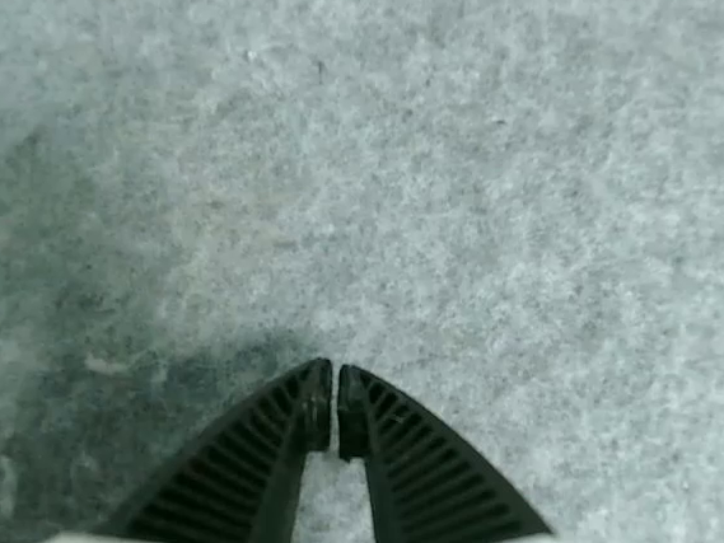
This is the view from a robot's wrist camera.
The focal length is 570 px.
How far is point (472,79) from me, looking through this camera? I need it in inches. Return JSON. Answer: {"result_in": 6.2}
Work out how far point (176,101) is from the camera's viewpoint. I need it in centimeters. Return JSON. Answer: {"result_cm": 15.7}
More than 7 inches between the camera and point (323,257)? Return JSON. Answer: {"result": false}
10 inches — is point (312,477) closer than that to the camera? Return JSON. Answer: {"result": true}
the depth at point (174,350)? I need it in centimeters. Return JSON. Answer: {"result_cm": 14.0}
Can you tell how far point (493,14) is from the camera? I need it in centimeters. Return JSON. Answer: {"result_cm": 16.2}
